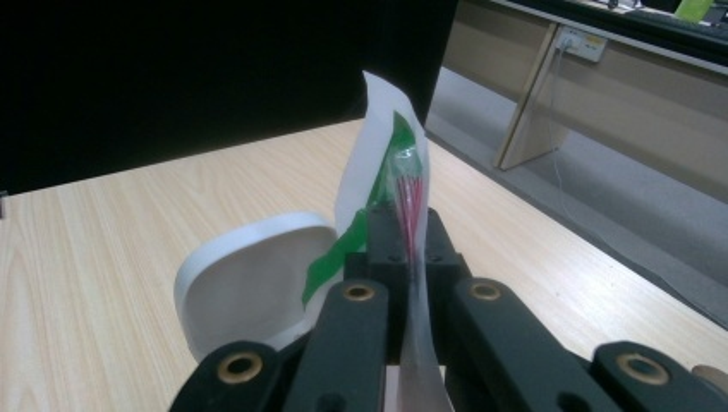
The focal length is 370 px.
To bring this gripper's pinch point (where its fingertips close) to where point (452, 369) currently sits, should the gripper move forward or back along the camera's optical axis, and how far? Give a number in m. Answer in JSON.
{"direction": "back", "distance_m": 0.039}

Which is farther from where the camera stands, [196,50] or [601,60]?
[601,60]

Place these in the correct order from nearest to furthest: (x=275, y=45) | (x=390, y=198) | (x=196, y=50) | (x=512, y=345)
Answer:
(x=512, y=345), (x=390, y=198), (x=196, y=50), (x=275, y=45)

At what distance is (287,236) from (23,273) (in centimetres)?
31.7

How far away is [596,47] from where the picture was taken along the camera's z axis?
4.536 ft

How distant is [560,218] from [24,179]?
5.972 ft

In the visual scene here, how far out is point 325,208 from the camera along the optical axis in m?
0.44

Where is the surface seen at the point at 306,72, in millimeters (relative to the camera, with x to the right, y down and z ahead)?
(-142, -330, 925)

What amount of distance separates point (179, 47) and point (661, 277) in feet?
5.99

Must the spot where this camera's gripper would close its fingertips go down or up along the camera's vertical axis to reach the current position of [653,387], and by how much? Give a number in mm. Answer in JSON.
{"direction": "down", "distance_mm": 19}

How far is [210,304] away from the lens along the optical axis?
0.14 metres

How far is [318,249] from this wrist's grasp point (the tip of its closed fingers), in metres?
0.06

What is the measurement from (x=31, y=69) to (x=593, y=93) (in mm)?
1698

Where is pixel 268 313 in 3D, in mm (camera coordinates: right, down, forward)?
(-44, 50, 173)

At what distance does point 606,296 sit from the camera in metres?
0.39

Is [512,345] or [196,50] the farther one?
[196,50]

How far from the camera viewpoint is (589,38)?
138.6 cm

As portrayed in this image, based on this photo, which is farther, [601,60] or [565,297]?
[601,60]

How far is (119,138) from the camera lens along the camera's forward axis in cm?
71.2

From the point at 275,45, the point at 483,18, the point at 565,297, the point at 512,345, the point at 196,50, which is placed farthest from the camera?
the point at 483,18

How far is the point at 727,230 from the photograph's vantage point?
5.841 ft

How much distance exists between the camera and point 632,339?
353mm

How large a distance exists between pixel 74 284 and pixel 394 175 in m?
0.34

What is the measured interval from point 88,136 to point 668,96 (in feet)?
5.60

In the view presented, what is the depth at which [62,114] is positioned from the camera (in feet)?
2.08

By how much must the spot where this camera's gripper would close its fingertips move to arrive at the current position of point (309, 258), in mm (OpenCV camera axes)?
(-33, 17, 56)

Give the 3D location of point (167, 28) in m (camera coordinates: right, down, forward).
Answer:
(-0.356, -0.323, 0.673)
